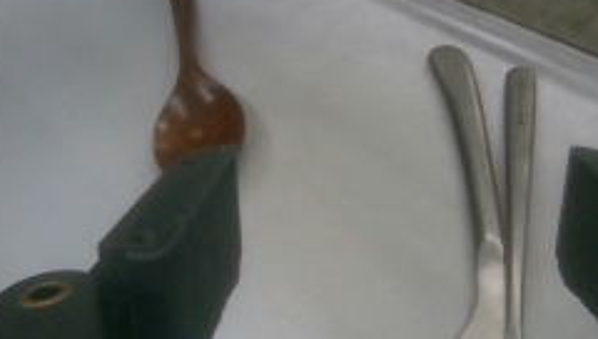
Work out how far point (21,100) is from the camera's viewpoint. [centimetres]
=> ~29.9cm
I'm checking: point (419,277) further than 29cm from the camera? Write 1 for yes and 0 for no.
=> 0
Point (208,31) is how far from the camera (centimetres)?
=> ~30.2cm
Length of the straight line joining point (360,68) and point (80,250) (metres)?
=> ~0.147m
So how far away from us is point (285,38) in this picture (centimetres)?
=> ~28.5cm
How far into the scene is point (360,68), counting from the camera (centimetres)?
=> ~26.1cm
